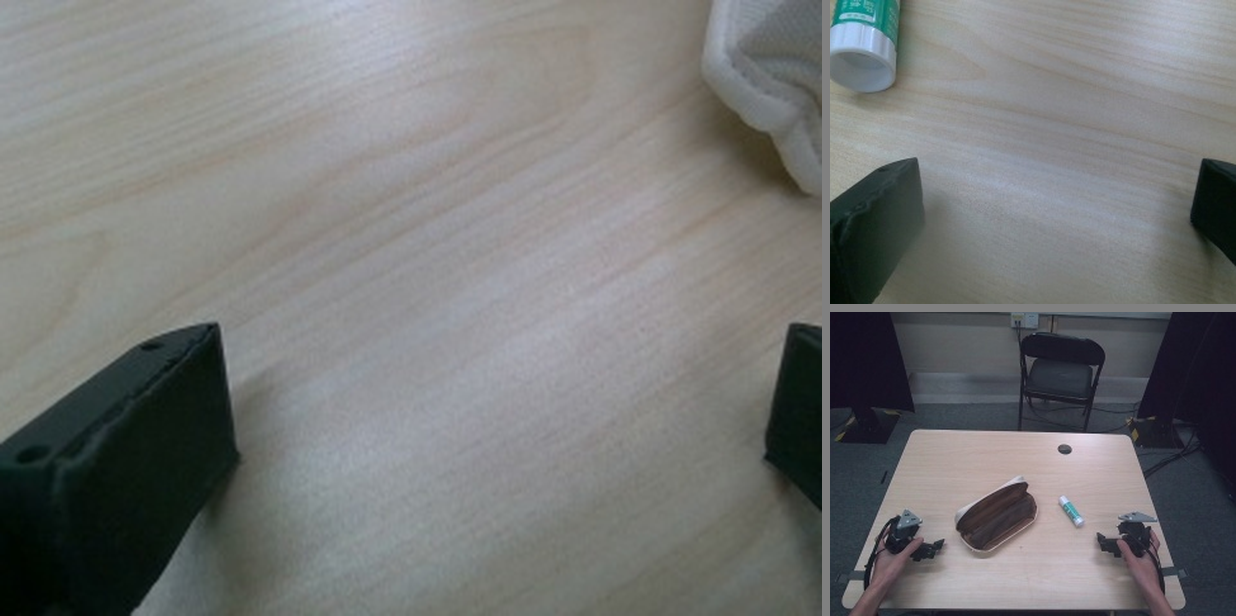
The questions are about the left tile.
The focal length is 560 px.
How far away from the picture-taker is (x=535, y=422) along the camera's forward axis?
0.324 feet

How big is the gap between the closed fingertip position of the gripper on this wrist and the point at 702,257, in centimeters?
4.7

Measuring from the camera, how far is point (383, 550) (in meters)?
0.091

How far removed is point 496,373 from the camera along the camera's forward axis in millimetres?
103

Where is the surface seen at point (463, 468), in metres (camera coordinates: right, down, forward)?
(0.009, 0.028, 0.096)

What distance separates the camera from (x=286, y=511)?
94 mm

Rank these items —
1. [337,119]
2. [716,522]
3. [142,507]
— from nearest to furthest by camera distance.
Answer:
[142,507]
[716,522]
[337,119]

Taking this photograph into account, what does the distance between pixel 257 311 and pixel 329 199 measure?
30 millimetres

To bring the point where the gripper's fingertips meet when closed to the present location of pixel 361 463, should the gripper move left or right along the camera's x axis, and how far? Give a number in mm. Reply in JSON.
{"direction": "left", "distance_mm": 25}

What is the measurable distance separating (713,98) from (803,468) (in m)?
0.094

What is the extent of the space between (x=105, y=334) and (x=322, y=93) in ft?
0.244

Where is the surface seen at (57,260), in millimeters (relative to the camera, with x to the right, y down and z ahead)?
(-74, -10, 119)

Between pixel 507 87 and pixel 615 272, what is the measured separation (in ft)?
0.184

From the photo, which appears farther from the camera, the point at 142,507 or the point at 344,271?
the point at 344,271

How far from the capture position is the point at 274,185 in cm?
12.5

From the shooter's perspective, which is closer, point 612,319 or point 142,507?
point 142,507

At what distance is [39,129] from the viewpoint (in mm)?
136

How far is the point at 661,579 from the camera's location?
87 millimetres

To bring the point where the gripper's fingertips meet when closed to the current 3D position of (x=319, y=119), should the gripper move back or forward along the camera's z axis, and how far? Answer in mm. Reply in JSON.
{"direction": "forward", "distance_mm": 22}

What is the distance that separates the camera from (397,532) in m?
0.092

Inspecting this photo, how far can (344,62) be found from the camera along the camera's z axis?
14.2 cm

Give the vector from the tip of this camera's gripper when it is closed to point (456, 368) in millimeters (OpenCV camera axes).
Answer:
(-8, 5, -8)

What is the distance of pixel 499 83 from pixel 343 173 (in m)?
0.046

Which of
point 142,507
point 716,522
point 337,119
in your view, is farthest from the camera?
point 337,119

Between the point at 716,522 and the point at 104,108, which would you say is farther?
the point at 104,108

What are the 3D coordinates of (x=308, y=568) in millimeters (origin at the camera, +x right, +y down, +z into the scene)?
(-16, 42, 90)
